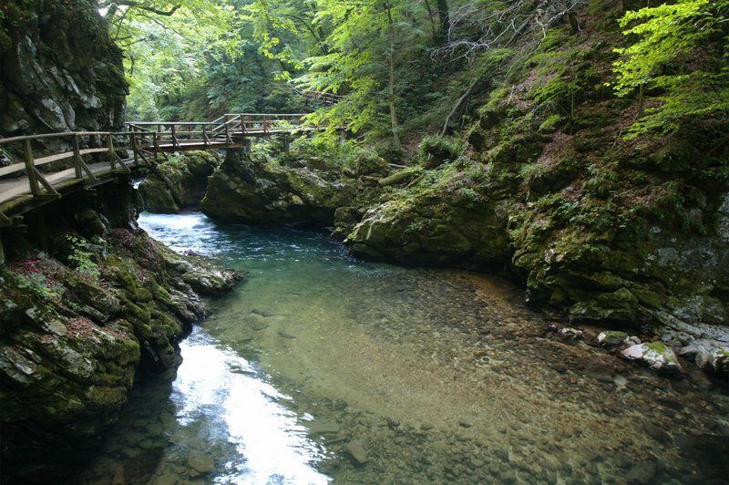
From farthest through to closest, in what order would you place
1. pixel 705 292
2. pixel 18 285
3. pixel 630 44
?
pixel 630 44
pixel 705 292
pixel 18 285

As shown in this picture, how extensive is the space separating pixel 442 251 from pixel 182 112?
30027 millimetres

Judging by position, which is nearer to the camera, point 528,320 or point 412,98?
point 528,320

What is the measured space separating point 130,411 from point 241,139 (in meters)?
14.6

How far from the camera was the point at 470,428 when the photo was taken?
612 cm

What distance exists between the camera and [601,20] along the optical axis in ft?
38.9

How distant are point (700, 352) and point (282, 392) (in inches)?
312

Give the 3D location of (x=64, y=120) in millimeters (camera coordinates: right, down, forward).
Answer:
(-7071, -2865, 9133)

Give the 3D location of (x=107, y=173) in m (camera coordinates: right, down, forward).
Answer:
(-5.87, -1.57, 8.84)

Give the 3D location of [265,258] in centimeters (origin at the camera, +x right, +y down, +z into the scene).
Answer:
(-382, 62, 1497)

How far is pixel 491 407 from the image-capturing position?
21.6ft

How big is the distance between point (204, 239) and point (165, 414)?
478 inches

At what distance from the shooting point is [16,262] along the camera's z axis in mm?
5777

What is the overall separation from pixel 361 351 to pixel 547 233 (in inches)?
226

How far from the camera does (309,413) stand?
6562 mm

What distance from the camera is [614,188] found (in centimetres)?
924

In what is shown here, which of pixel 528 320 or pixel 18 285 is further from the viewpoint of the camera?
pixel 528 320

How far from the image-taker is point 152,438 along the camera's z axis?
19.6 feet

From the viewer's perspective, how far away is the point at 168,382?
24.3 ft

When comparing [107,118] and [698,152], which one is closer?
[698,152]

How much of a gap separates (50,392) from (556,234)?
10.4 meters

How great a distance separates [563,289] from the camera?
30.8 ft

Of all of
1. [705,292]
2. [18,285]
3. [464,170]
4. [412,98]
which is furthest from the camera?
[412,98]
